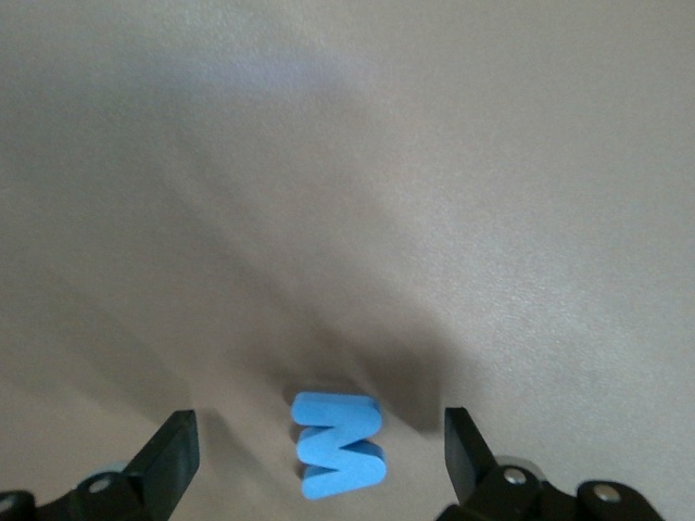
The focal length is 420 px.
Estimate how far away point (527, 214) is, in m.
0.145
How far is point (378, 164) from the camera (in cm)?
14.2
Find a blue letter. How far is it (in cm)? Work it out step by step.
Pixel: (343, 461)
Edge pixels: (333, 394), (346, 490)
Span in pixels = √((346 − 333)² + (490 − 394)²) = 97 px
True span ≈ 3.6 cm
Distance from the camera = focal length × true span ÷ span in pixels = 420 × 3.6 ÷ 97 = 15.6 cm
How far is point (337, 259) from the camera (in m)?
0.146
